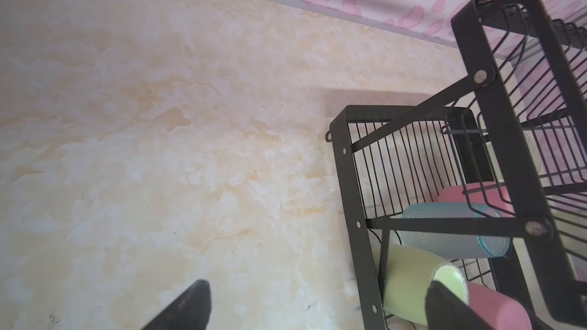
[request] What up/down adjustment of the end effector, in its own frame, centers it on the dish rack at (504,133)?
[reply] Up 3.8 centimeters.
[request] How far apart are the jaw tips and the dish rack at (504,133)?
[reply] 15.1 centimeters.
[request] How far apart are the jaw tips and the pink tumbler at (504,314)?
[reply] 29.7 centimeters.
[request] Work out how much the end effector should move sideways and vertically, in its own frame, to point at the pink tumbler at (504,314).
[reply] Right 22.0 centimeters; down 17.4 centimeters.
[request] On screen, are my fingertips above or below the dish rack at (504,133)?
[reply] Below.
